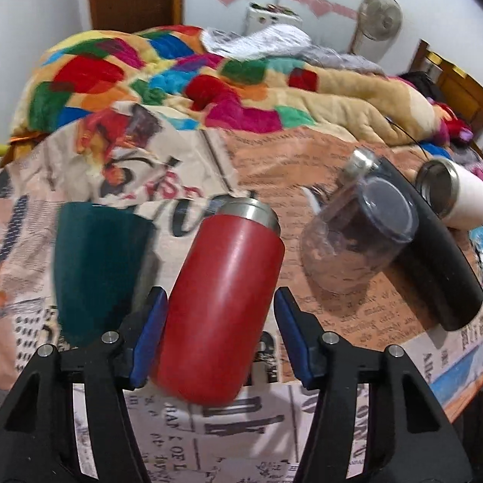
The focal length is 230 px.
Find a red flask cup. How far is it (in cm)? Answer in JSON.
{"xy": [221, 296], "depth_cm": 11.0}
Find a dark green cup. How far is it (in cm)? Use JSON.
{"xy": [96, 262], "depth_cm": 11.5}
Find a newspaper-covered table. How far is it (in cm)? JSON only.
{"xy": [297, 178], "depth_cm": 34.9}
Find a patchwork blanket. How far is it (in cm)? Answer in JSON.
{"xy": [183, 75], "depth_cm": 48.4}
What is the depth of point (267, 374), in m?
0.146
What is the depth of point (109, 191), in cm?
29.1
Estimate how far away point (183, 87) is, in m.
0.471
